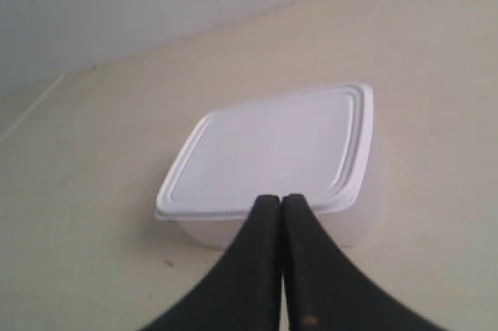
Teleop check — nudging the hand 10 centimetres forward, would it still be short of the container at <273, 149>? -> yes
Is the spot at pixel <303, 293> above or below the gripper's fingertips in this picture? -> below
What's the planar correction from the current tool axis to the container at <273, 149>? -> left: 0.1 centimetres and down: 8.2 centimetres
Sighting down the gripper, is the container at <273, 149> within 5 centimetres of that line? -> no
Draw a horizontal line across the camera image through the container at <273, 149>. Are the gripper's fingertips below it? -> yes
